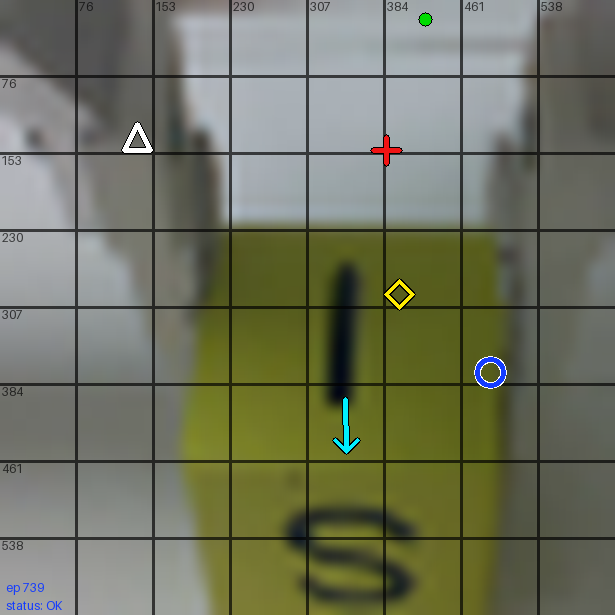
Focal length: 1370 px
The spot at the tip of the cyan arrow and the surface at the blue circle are 2 centimetres apart.
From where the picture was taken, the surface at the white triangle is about 15 centimetres away.
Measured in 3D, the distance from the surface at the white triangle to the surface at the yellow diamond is 4 centimetres.
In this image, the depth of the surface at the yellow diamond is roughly 17 centimetres.
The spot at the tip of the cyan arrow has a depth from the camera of 16 centimetres.
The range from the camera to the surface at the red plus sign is 22 centimetres.
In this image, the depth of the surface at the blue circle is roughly 16 centimetres.
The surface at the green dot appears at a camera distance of 23 centimetres.
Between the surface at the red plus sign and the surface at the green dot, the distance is 3 centimetres.
